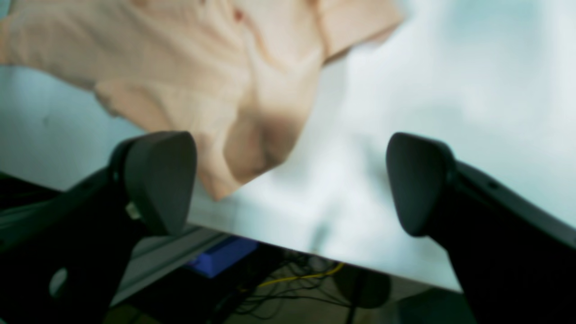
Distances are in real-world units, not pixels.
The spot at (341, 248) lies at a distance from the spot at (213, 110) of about 0.152 meters.
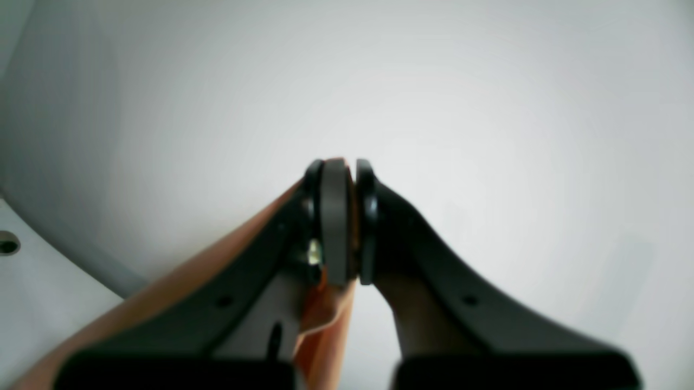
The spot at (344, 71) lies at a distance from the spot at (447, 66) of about 0.189 meters.
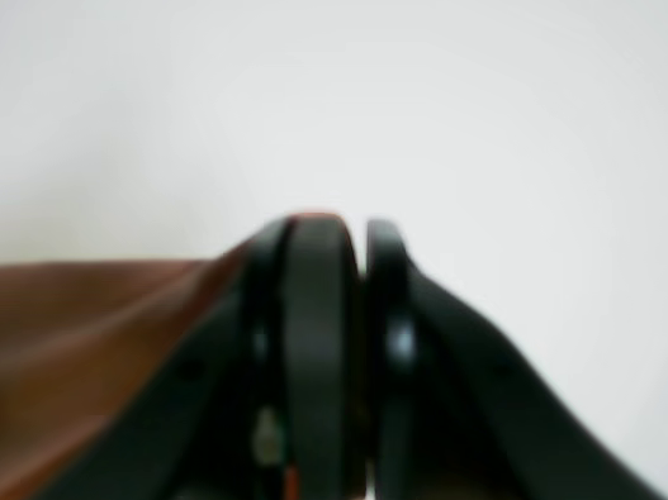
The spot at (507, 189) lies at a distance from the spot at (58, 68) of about 0.294 meters.
